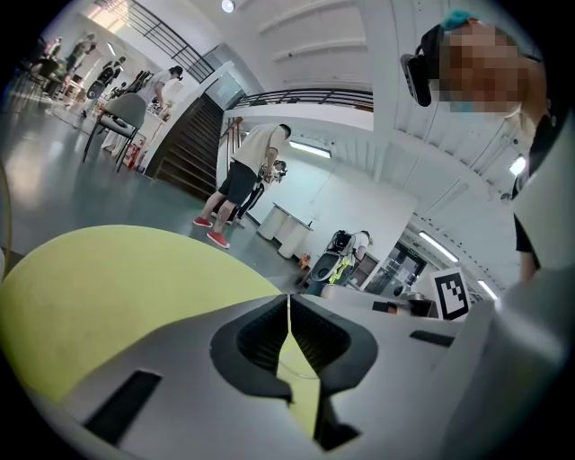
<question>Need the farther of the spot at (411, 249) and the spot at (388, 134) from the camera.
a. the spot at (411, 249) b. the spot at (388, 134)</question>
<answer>a</answer>
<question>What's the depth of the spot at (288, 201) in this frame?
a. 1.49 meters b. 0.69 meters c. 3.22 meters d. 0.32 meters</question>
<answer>c</answer>
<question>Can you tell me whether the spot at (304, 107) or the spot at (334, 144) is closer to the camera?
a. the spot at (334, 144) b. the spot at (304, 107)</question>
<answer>b</answer>
